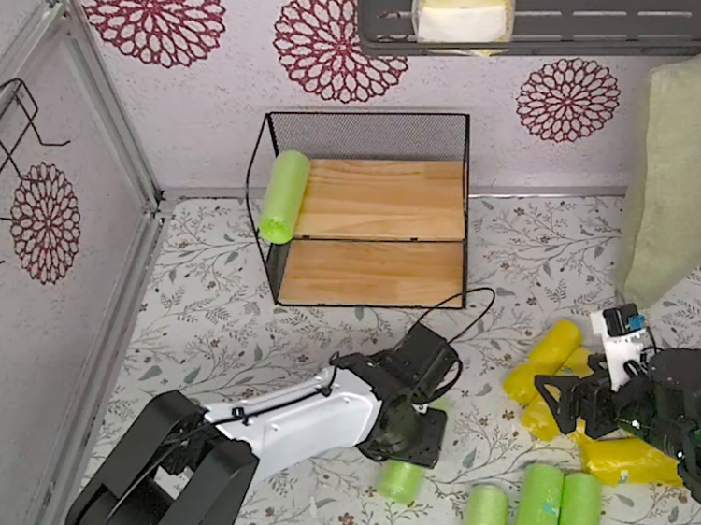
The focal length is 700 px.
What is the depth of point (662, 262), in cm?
100.7
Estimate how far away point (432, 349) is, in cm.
74.2
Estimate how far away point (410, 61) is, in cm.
108.6
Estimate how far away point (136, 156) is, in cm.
119.0
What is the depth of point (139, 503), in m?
0.483
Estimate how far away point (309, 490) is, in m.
0.897
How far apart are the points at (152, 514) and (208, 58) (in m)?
0.792
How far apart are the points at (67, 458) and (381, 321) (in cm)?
47.1
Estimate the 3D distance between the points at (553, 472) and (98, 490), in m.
0.557
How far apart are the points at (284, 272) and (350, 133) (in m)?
0.261
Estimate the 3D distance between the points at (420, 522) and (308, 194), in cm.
47.6
